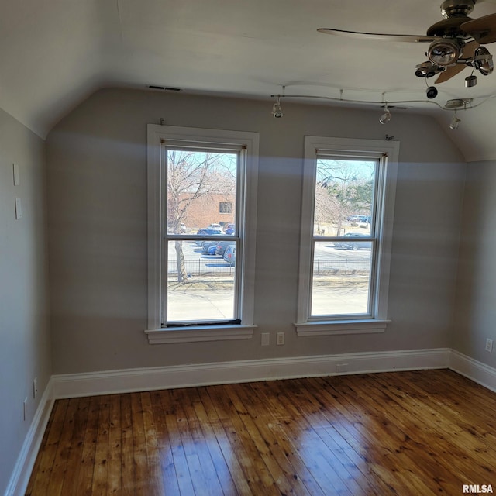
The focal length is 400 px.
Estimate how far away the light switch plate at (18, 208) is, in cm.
224.6
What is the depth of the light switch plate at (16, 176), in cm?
218.0
